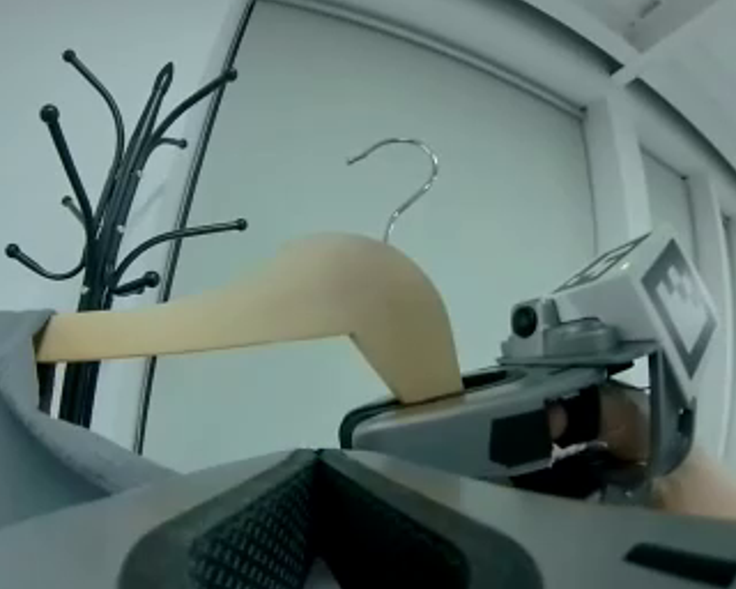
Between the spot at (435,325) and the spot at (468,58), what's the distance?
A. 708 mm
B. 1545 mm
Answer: B
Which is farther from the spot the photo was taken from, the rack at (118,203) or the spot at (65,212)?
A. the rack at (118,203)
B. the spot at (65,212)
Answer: B
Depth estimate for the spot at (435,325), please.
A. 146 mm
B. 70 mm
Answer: A
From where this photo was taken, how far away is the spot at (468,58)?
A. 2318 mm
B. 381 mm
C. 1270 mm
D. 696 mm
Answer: C
